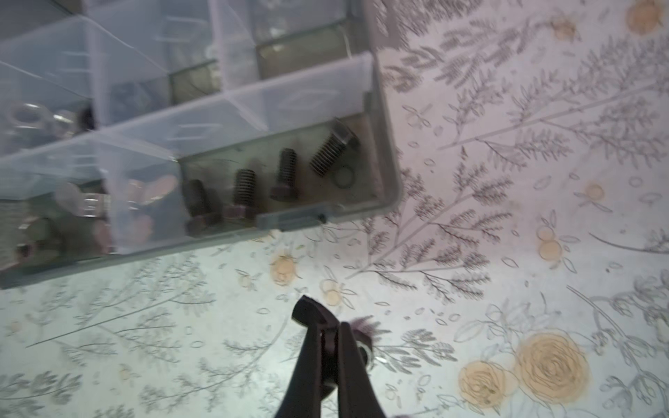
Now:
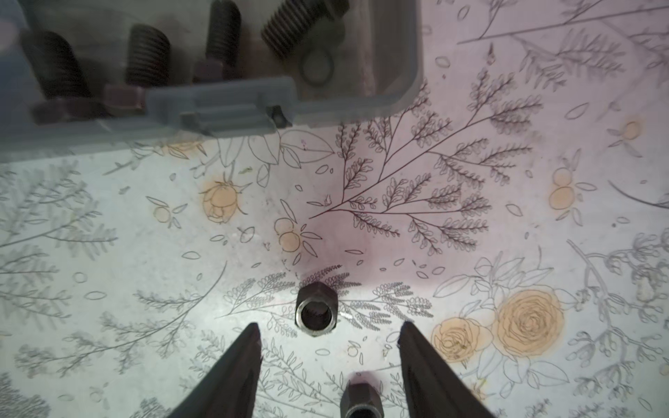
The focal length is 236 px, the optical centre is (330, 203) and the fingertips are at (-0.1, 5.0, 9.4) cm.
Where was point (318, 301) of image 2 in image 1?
[357, 346]
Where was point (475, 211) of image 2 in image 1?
[476, 266]
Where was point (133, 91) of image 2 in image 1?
[238, 208]
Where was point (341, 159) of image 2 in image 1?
[365, 233]
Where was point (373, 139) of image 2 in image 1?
[387, 218]
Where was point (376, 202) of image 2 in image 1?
[395, 264]
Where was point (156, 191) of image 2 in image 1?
[241, 265]
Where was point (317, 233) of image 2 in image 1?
[352, 290]
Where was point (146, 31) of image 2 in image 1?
[244, 172]
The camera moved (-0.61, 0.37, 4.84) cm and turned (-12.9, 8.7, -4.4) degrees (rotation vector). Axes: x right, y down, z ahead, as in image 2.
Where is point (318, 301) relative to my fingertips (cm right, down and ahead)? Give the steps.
Same point in image 1: (357, 346)
Lens distortion: small, but non-square pixels can throw off triangulation
Estimated depth ≈ 11.1 cm
Right of the camera ≈ -0.6 cm
Down from the camera ≈ 4.3 cm
Offset = (right, down, depth) − fingertips = (-0.6, 4.3, 11.1) − (-0.1, 5.0, 9.4) = (-0.5, -0.7, 1.7) cm
Between the fingers? no
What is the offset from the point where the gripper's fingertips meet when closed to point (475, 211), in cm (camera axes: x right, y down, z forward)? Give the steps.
Same point in image 1: (476, 266)
Lens distortion: small
Without the rotation = (476, 266) rotated by (12.9, -8.7, 4.4) degrees = (424, 217)
Disparity in x = 424 − 475 = -51 px
Pixels from centre = 424 − 330 = 94 px
Depth = (focal length × move right − pixels from centre × move ahead) / disparity = (236 × (-0.61) − 94 × 4.84) / (-51) = (-143.96 − 454.96) / (-51) = -598.92 / (-51) = 11.7 cm
Right of the camera = (x − centre x) × depth / focal length = (475 − 330) × 11.7 / 236 = 7.2 cm
Down from the camera = (y − centre y) × depth / focal length = (211 − 203) × 11.7 / 236 = 0.4 cm
Offset = (right, down, depth) − fingertips = (7.2, 0.4, 11.7) − (-0.1, 5.0, 9.4) = (7.3, -4.6, 2.3) cm
Between the fingers? no
